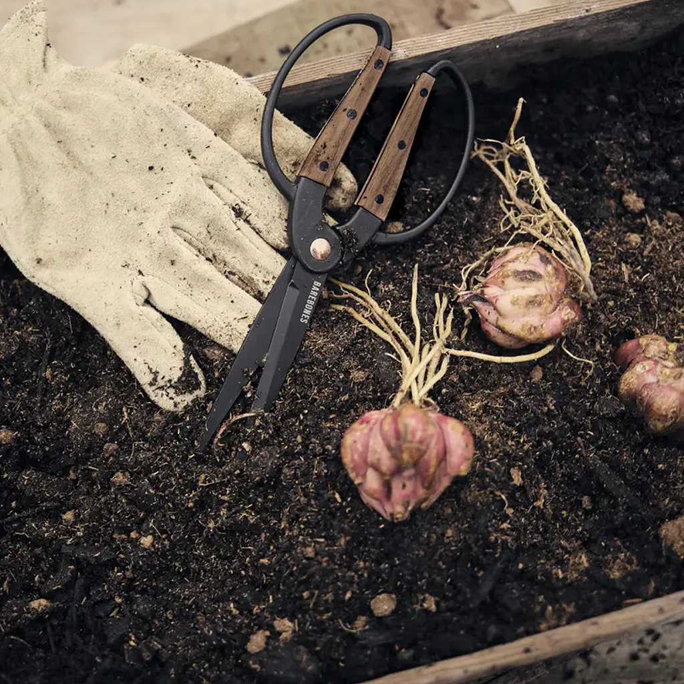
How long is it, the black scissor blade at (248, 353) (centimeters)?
11.7

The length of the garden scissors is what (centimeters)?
25.4

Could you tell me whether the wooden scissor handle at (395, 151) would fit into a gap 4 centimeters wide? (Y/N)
Y.

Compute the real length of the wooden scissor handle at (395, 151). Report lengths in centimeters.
8.5

